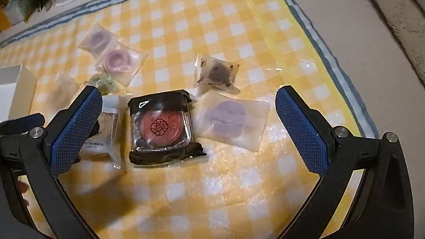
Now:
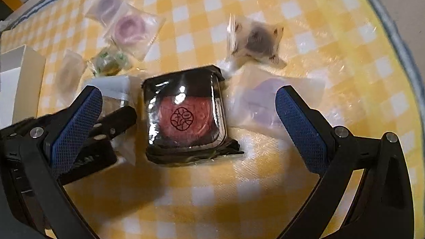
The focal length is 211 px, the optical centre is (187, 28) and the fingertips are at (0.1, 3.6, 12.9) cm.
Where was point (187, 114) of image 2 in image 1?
[163, 123]
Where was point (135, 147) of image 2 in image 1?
[120, 152]
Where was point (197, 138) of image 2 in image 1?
[171, 141]
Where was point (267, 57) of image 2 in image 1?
[224, 85]
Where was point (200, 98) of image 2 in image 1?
[173, 112]
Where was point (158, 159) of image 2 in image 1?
[139, 158]
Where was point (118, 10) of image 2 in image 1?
[108, 44]
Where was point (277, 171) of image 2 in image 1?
[233, 170]
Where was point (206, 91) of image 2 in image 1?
[178, 107]
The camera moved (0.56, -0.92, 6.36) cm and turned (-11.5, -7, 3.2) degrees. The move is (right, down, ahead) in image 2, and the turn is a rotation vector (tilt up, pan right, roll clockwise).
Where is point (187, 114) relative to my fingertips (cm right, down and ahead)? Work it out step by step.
Same point in image 1: (163, 123)
Lens distortion: too large to triangulate
Depth ≈ 15.5 cm
Right of the camera ≈ 0.0 cm
Down from the camera ≈ 6.7 cm
Offset = (right, down, depth) - fingertips = (0.0, 6.7, 15.5) - (0.1, 3.6, 12.9) = (-0.1, 3.1, 2.6) cm
Would closing now pinch that exact spot? no
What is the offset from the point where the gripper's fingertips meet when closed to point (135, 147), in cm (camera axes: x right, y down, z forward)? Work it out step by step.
Same point in image 1: (120, 152)
Lens distortion: too large to triangulate
Depth ≈ 16.7 cm
Right of the camera ≈ -4.8 cm
Down from the camera ≈ 11.0 cm
Offset = (right, down, depth) - fingertips = (-4.8, 11.0, 16.7) - (0.1, 3.6, 12.9) = (-4.9, 7.4, 3.8) cm
Would closing now pinch that exact spot? no
